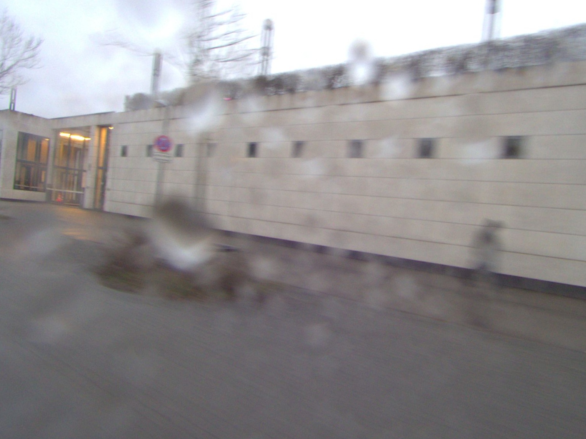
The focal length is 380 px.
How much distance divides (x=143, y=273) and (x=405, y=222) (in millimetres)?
7934

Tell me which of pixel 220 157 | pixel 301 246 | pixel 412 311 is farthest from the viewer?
pixel 220 157

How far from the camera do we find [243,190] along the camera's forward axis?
15.9 metres

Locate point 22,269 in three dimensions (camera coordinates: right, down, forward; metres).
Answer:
(-4.52, 0.82, 6.72)

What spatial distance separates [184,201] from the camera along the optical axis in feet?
59.8

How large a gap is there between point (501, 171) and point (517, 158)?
0.49 meters

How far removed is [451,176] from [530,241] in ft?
8.87

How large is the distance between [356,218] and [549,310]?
6508 millimetres

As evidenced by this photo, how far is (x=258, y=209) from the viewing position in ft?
50.4

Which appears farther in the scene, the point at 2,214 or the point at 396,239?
the point at 2,214

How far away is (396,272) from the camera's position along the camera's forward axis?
10.0m

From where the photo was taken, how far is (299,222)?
14081 mm

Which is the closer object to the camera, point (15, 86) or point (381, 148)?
point (381, 148)

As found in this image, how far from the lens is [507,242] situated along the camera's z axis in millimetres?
9801

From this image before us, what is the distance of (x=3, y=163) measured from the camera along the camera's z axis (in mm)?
25420

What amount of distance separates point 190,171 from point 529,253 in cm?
1417

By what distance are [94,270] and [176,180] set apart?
1209 cm

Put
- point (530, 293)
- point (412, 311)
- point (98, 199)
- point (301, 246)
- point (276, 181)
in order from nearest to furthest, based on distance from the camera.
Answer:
point (530, 293) → point (412, 311) → point (301, 246) → point (276, 181) → point (98, 199)

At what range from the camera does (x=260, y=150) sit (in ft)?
50.7

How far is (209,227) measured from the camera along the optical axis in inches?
669

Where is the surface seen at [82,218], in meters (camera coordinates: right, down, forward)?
(-9.26, -0.01, 17.52)

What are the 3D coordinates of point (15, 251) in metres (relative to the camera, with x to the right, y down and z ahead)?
(-5.72, 0.64, 8.30)

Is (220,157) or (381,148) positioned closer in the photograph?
(381,148)
